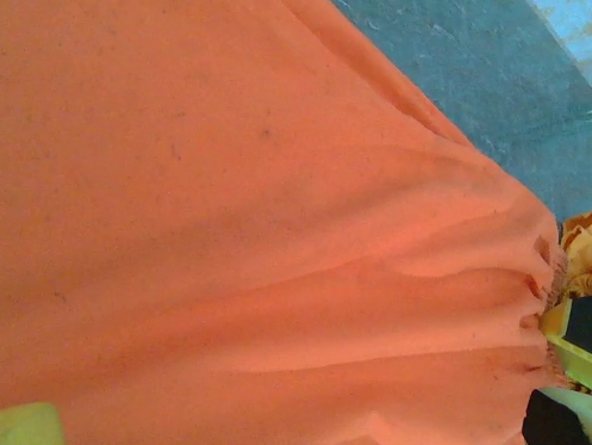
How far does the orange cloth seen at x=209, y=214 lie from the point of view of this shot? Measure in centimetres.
Roughly 22.4 centimetres.
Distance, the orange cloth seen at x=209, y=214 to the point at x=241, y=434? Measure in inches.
Roughly 4.1 inches.
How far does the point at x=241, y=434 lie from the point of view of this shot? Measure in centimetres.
Roughly 21.3 centimetres.
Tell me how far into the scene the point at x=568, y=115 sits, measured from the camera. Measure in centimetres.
Roughly 61.5 centimetres.
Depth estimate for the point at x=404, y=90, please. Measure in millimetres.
Roughly 333 millimetres.
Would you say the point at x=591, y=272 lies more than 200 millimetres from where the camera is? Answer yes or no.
Yes.
